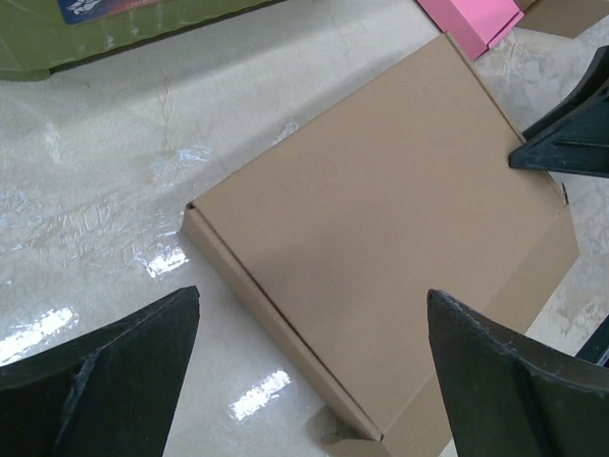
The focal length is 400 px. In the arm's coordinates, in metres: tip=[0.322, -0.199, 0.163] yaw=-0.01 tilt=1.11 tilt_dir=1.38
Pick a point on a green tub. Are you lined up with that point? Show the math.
Green tub: at (55, 23)
Spot straight below the gripper: (260, 306)
Error right in the image ≈ -0.119 m
Error up in the image ≈ 0.143 m
Image right, in the arm's axes = (cos(yaw), sin(yaw)) = (cos(-0.01), sin(-0.01)) = (1.000, -0.010)
Image up, in the arm's axes = (-sin(yaw), cos(yaw)) = (0.010, 1.000)
Move = error right × image right + error up × image up = -0.119 × (1.000, -0.010) + 0.143 × (0.010, 1.000) = (-0.118, 0.144) m
New position = tip + move = (0.322, -0.199) + (-0.118, 0.144) = (0.204, -0.055) m
Distance to move = √((-0.118)² + 0.144²) = 0.186 m
Lined up (within 0.02 m)? 0.186 ≥ 0.02, so no
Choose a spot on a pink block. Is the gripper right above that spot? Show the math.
Pink block: at (476, 12)
Spot straight below the gripper: (260, 306)
Error right in the image ≈ 0.211 m
Error up in the image ≈ 0.298 m
Image right, in the arm's axes = (cos(yaw), sin(yaw)) = (cos(-0.01), sin(-0.01)) = (1.000, -0.010)
Image up, in the arm's axes = (-sin(yaw), cos(yaw)) = (0.010, 1.000)
Move = error right × image right + error up × image up = 0.211 × (1.000, -0.010) + 0.298 × (0.010, 1.000) = (0.214, 0.296) m
New position = tip + move = (0.322, -0.199) + (0.214, 0.296) = (0.536, 0.097) m
Distance to move = √(0.214² + 0.296²) = 0.365 m
Lined up (within 0.02 m)? 0.365 ≥ 0.02, so no
